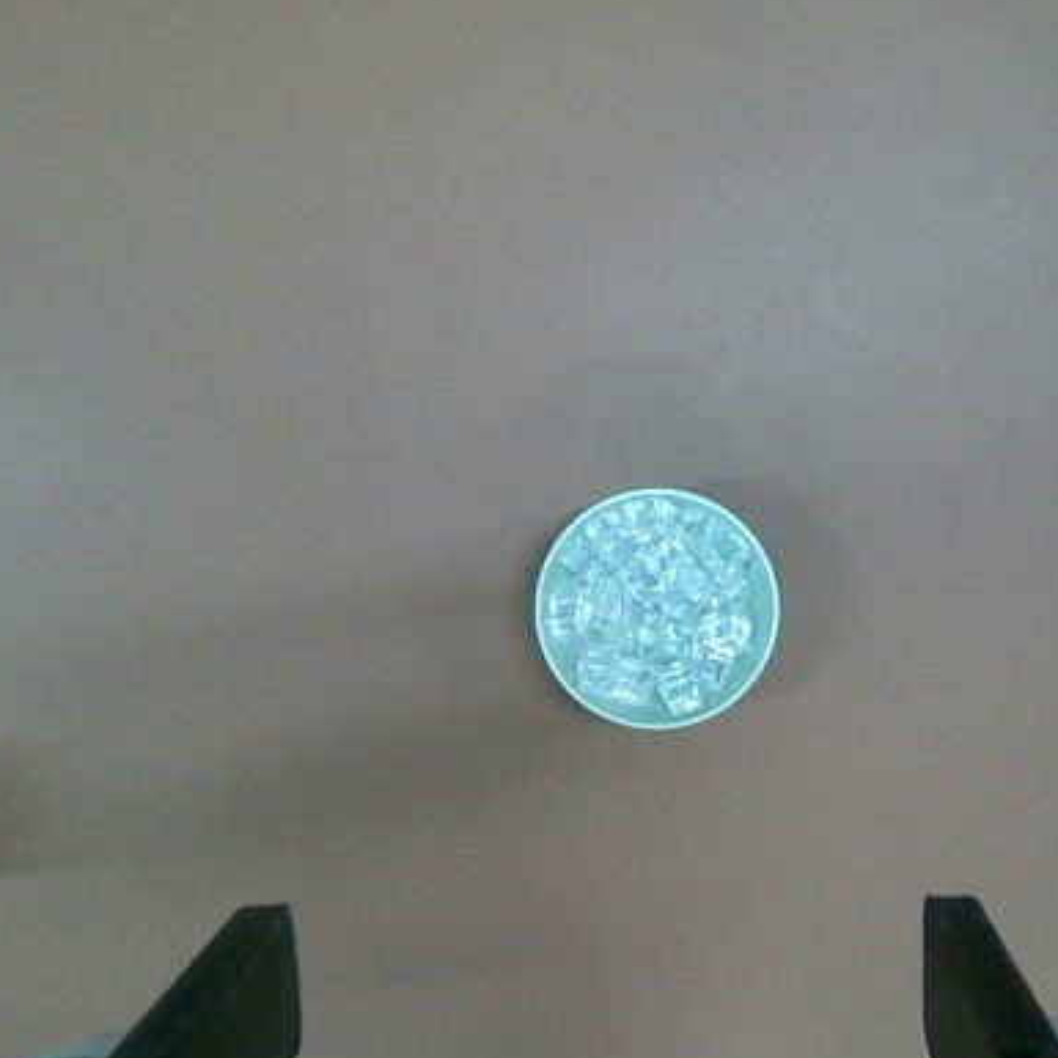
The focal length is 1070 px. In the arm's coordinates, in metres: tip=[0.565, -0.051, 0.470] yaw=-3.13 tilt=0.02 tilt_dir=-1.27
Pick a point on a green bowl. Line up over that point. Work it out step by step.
Green bowl: pixel (765, 594)
Spot straight below the gripper: (660, 564)
Offset right in the image ≈ 0.059 m
Offset up in the image ≈ -0.017 m
Image right, in the arm's axes = (cos(yaw), sin(yaw)) = (cos(-3.13), sin(-3.13)) = (-1.000, -0.012)
Image up, in the arm's axes = (-sin(yaw), cos(yaw)) = (0.012, -1.000)
Move = offset right × image right + offset up × image up = 0.059 × (-1.000, -0.012) + (-0.017) × (0.012, -1.000) = (-0.059, 0.016) m
Goal = tip + move = (0.565, -0.051) + (-0.059, 0.016) = (0.506, -0.035) m
Distance to move = √((-0.059)² + 0.016²) = 0.061 m
Lined up before the move (within 0.02 m)? 0.061 ≥ 0.02, so no
